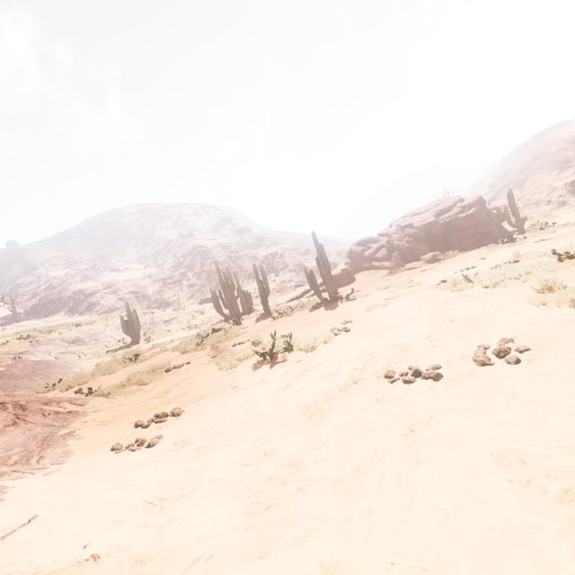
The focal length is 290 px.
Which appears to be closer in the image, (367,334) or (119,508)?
(119,508)

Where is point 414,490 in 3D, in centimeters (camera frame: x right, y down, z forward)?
(89, 141, 200)

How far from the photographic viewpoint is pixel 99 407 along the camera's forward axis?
6336 mm

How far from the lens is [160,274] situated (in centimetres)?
6384

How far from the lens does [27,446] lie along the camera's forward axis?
4.16 metres

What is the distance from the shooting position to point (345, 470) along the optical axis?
237 cm

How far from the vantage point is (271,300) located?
114ft

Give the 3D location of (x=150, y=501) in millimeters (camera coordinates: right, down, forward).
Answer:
(-1171, 1831, 2457)

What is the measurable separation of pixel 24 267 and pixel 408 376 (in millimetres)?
95902

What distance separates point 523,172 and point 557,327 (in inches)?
2994

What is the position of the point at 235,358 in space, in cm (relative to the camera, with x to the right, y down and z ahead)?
(-148, 205, 823)

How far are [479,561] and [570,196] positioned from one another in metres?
37.6

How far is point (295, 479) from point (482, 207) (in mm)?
27305

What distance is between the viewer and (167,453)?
11.3ft

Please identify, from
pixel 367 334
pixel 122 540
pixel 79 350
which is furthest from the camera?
pixel 79 350

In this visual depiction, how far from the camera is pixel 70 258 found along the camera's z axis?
75938 millimetres

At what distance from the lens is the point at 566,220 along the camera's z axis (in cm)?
2117

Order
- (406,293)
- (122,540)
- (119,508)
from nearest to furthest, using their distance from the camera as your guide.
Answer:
(122,540), (119,508), (406,293)

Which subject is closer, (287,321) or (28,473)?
(28,473)

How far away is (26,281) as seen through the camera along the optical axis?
66500 millimetres

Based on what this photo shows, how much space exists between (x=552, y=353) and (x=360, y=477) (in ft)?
8.83

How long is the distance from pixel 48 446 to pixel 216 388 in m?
2.67

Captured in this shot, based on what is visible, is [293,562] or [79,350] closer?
[293,562]
